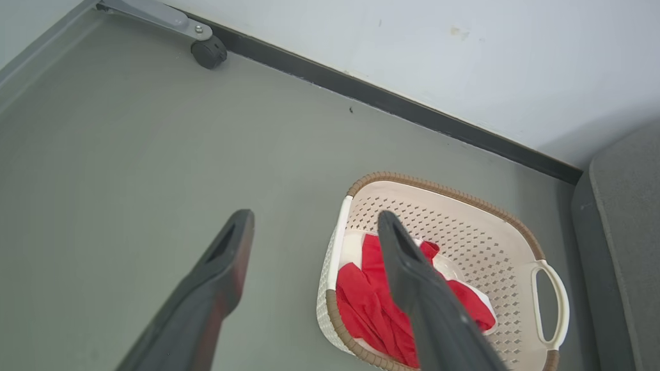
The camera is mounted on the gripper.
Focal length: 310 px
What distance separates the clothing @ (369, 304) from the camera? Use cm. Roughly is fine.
The camera is 44 cm from the clothing @ (369, 304).
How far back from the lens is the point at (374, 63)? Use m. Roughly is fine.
The camera is 0.62 m from the point at (374, 63).
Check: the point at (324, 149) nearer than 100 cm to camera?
yes
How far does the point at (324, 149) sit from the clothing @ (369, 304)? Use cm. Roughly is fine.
Estimated: 29 cm.
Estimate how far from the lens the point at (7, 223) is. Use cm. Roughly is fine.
Approximately 38 cm.
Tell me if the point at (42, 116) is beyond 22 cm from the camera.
yes
